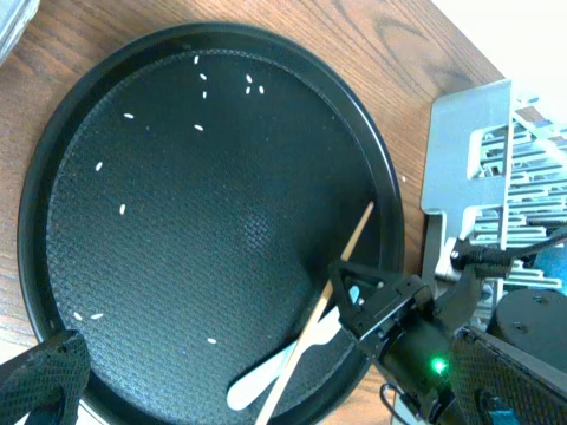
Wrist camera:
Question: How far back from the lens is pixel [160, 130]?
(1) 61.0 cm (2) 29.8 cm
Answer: (2) 29.8 cm

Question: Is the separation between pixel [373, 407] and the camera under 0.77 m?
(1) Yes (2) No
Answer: (1) Yes

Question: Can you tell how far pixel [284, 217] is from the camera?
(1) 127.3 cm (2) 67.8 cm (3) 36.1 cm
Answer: (3) 36.1 cm

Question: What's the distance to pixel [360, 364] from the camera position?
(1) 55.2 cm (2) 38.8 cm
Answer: (2) 38.8 cm

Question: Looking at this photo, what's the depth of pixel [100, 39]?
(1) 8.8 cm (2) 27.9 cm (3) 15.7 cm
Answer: (2) 27.9 cm

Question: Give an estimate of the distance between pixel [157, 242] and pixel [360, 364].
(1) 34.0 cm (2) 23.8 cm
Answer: (2) 23.8 cm

